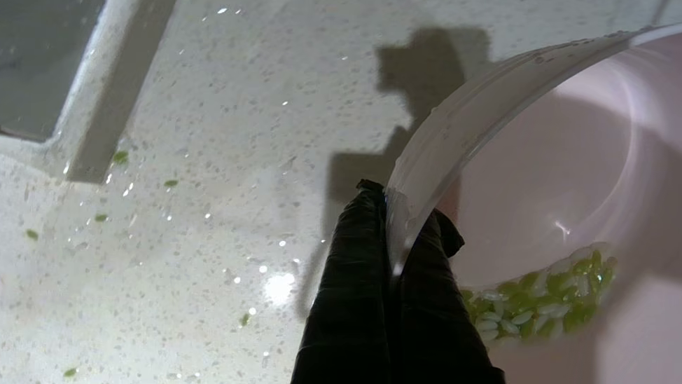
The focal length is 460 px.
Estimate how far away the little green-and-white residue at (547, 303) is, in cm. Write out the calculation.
Physical span ≈ 2.5 cm
Edges: (536, 271), (558, 334)
Apparent span = √((558 - 536)² + (334 - 271)²) = 67 px
Distance from the camera = focal length · physical span / apparent span = 460 · 2.5 / 67 = 17.2 cm
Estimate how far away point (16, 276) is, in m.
0.310
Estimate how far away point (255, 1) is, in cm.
30.9
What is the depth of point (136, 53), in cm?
28.1
